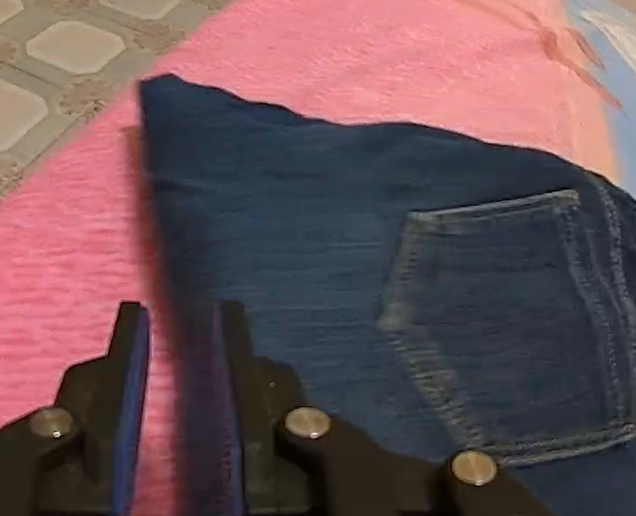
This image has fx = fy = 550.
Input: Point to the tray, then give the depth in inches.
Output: Can't see any tray.
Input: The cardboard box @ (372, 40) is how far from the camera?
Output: Not in this picture.
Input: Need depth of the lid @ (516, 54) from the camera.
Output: Not found.
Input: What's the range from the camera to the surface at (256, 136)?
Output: 9.2 inches.
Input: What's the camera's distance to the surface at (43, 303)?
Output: 7.2 inches.
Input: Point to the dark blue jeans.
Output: (384, 275)
